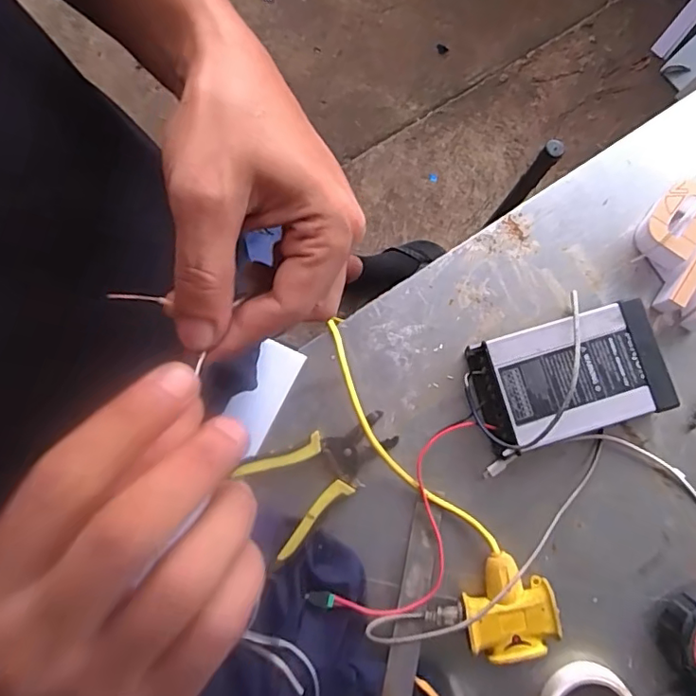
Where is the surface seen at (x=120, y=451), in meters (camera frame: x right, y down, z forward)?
(-0.067, 0.030, 0.182)

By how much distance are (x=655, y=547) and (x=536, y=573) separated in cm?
12.9

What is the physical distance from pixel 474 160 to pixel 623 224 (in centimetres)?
89.6

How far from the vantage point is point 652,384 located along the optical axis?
0.49 m

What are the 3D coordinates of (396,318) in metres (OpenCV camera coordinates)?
(0.054, -0.033, 0.570)

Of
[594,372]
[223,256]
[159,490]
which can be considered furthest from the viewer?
[594,372]

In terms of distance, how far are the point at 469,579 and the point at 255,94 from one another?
1.623ft

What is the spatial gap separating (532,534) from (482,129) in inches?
46.02

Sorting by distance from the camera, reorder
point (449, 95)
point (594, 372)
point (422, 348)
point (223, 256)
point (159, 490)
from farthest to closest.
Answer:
point (449, 95), point (422, 348), point (594, 372), point (223, 256), point (159, 490)

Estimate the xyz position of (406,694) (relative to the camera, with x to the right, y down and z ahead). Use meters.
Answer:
(0.057, 0.303, 0.511)

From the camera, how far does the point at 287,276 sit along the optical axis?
22.2cm

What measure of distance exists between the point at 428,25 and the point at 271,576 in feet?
4.74

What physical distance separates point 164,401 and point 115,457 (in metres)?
0.02

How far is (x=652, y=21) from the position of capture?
1.32 metres

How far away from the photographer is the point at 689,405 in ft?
1.73

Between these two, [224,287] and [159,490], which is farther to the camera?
[224,287]

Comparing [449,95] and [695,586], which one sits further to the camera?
[449,95]

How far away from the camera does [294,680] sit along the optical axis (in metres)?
0.51

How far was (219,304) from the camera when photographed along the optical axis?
220 millimetres

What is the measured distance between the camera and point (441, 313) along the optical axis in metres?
0.56

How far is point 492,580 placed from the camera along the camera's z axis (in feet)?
1.69

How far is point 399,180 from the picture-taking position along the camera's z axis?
1.39 meters

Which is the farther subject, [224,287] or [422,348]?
[422,348]
